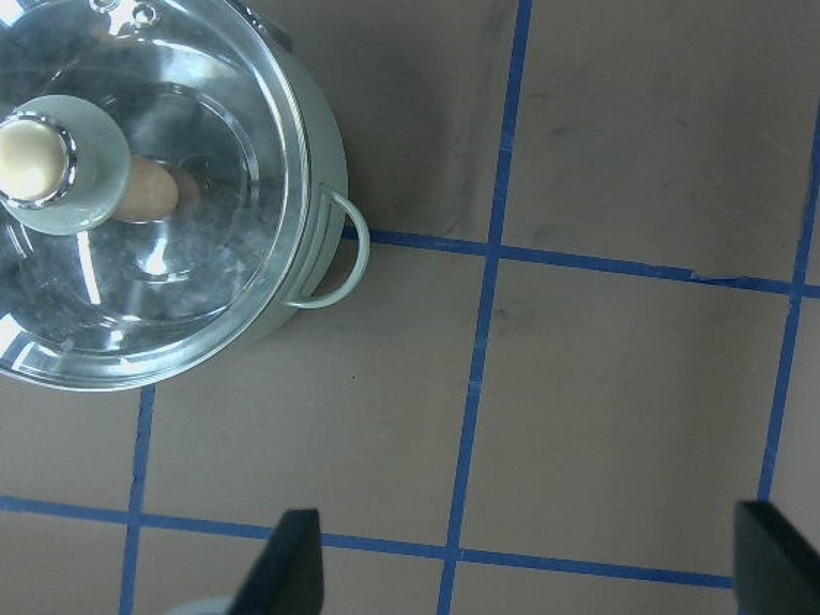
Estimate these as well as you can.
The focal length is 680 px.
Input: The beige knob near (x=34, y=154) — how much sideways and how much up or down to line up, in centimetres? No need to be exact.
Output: 21cm left / 10cm up
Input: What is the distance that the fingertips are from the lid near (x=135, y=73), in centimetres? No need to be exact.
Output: about 40cm
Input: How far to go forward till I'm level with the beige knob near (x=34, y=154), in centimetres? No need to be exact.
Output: about 15cm
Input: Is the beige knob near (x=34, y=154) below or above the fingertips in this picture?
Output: above
